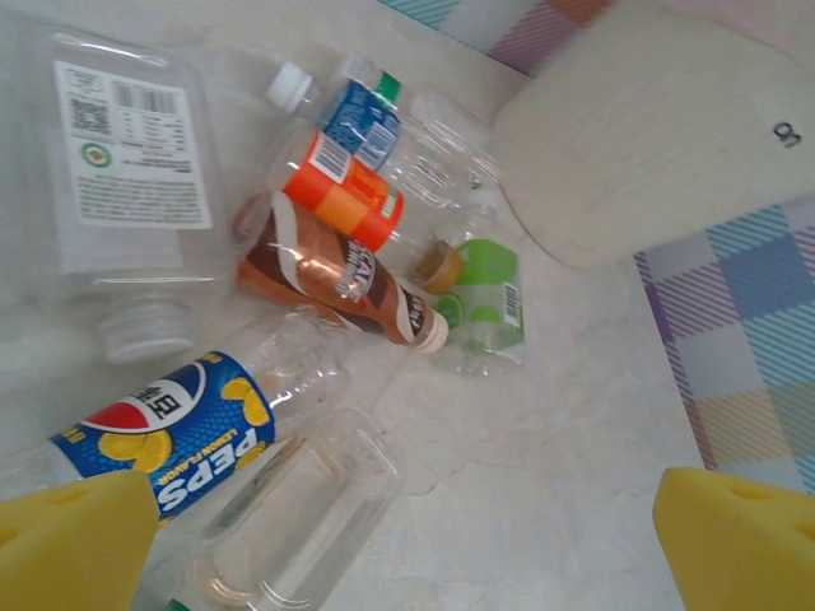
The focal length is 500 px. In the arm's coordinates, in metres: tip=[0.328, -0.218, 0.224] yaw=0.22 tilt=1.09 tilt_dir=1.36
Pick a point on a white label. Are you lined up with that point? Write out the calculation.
White label: at (131, 149)
Going straight down, the gripper lands at: (133, 538)
Gap right in the picture ≈ -0.052 m
Gap up in the picture ≈ 0.169 m
Picture right, in the arm's axes = (cos(yaw), sin(yaw)) = (cos(0.22), sin(0.22)) = (0.976, 0.218)
Picture up, in the arm's axes = (-sin(yaw), cos(yaw)) = (-0.218, 0.976)
Move = gap right × picture right + gap up × picture up = -0.052 × (0.976, 0.218) + 0.169 × (-0.218, 0.976) = (-0.088, 0.154) m
Target = tip + move = (0.328, -0.218) + (-0.088, 0.154) = (0.240, -0.064) m
Distance to move = √((-0.088)² + 0.154²) = 0.177 m
Lined up (within 0.02 m)? 0.177 ≥ 0.02, so no
